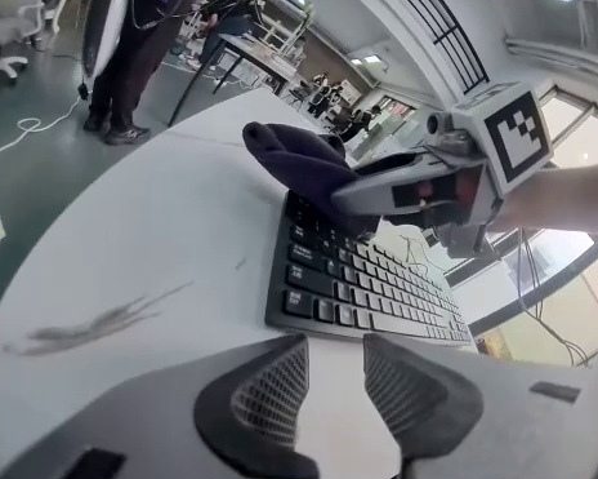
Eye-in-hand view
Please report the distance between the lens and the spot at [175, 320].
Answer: 0.091 m.
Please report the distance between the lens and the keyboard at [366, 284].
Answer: 0.157 m.
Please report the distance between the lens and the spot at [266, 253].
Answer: 0.149 m.
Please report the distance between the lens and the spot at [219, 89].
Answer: 2.216 m.
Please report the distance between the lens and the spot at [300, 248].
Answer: 0.135 m.
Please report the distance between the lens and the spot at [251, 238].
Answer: 0.150 m.
